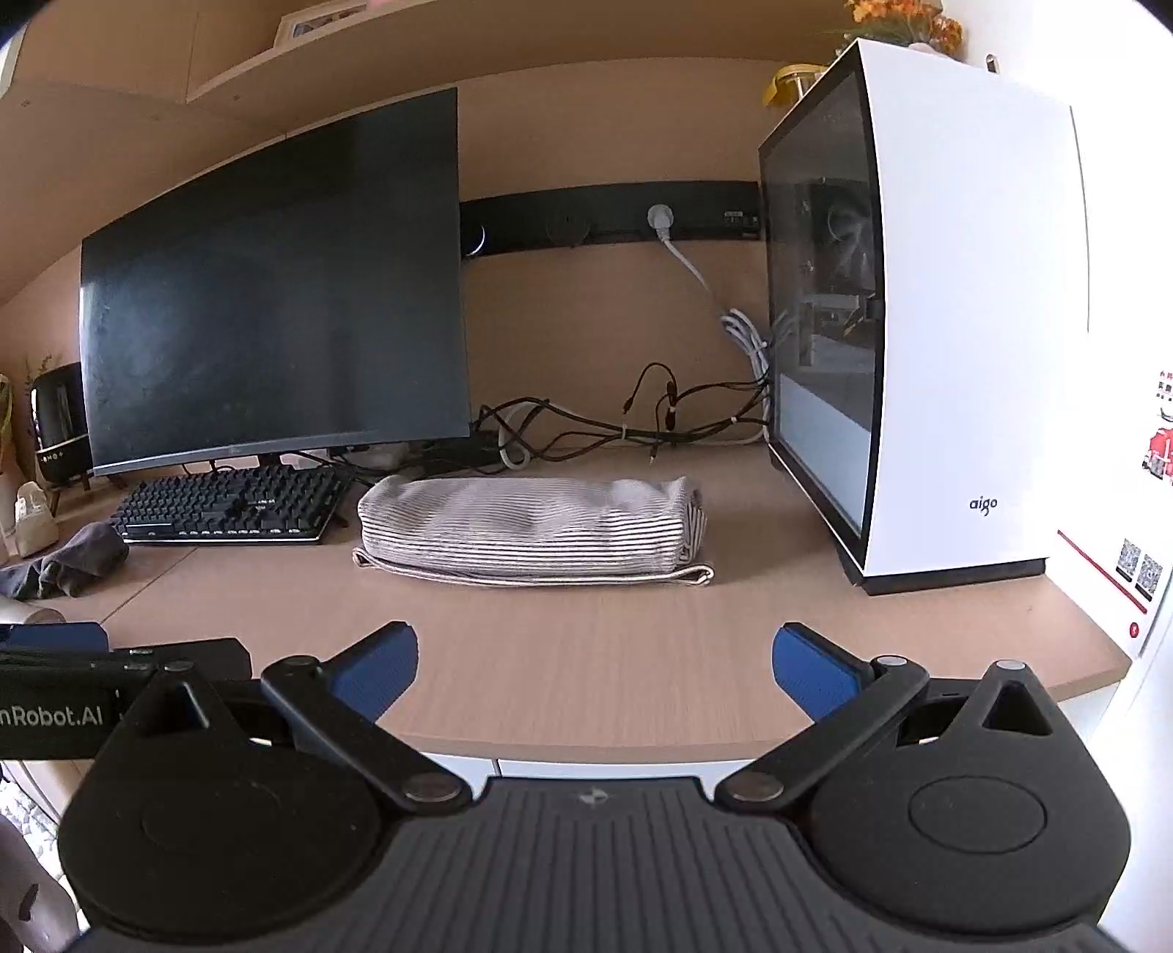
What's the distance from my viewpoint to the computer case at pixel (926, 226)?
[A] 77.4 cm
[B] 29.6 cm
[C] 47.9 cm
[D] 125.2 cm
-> B
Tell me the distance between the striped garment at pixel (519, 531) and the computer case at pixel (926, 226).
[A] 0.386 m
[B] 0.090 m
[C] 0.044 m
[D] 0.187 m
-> A
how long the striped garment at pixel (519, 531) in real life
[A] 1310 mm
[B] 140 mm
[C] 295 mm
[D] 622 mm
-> C
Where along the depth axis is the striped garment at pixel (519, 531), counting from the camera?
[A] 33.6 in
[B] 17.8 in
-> B
